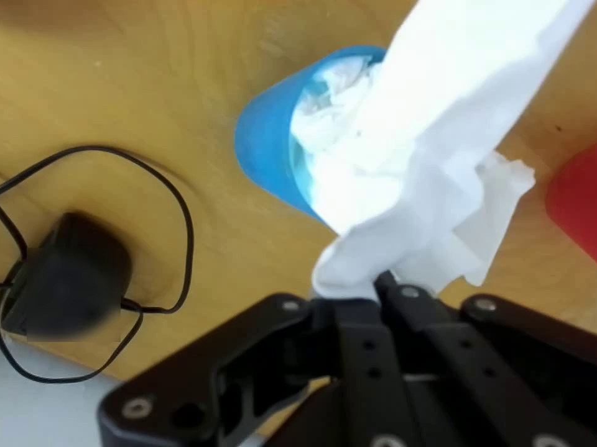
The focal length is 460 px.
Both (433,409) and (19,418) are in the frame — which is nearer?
(433,409)

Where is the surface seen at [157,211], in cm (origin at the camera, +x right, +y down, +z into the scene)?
(-9.7, -0.8, 30.7)

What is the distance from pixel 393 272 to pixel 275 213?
0.586 ft

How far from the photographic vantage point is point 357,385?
0.277 feet

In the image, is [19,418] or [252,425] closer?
[252,425]

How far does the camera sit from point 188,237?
29.8 cm

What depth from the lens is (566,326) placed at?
0.380ft

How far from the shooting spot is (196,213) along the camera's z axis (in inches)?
12.20

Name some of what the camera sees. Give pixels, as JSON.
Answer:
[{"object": "blue cup", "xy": [267, 143]}, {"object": "white tissue", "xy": [421, 180]}]

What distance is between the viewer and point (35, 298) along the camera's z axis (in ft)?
0.96

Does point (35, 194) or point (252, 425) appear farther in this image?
point (35, 194)

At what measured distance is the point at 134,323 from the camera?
0.38 m

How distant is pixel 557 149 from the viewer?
297mm

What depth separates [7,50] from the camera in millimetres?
235

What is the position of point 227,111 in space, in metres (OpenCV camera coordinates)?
(-0.042, -0.066, 0.264)

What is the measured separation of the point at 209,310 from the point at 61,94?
19.9 cm

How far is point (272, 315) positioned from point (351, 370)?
0.03m

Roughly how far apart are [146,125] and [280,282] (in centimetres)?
15.7
